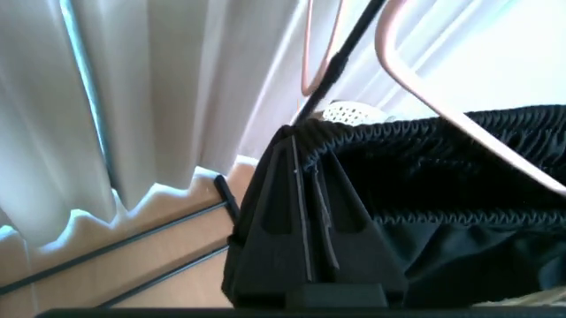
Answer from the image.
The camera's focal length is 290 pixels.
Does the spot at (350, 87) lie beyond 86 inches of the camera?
nope
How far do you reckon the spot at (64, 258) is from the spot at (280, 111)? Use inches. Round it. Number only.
34
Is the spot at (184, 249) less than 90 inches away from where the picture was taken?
yep
